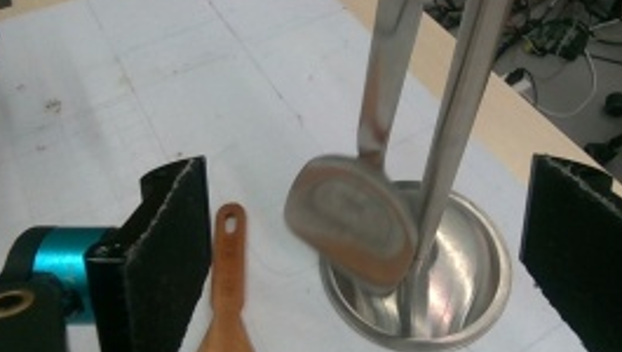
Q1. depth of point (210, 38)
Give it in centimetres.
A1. Around 57 centimetres.

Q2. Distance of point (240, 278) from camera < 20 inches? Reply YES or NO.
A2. YES.

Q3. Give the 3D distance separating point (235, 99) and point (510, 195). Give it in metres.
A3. Around 0.27 metres.

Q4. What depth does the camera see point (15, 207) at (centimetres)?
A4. Around 45 centimetres.

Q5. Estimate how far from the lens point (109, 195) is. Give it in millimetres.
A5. Around 449 millimetres.

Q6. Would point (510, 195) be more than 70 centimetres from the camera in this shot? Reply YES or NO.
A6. NO.

